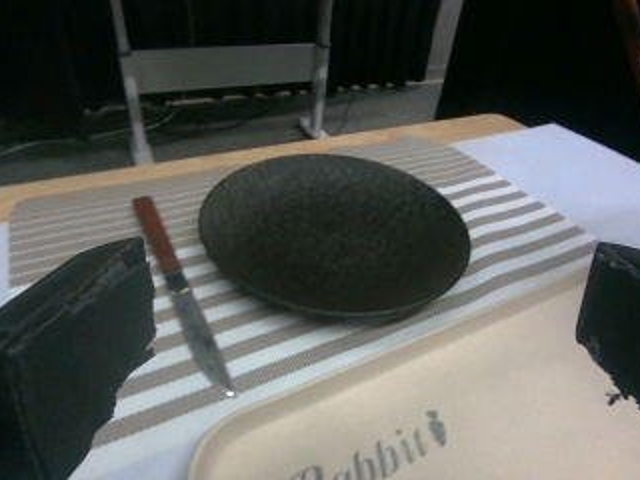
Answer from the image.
(1) Say the depth of the knife at (179, 293). Answer in mm.
Solution: 288 mm.
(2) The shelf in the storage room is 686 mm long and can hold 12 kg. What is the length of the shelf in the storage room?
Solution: The shelf is 686 mm long.
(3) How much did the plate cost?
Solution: I can't tell the plate's price from the photo.
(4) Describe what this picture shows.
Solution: A dark round plate and a knife with a reddish-brown handle lie on a striped placemat, with a cream tray in front and black gripper fingers at the left and right edges.
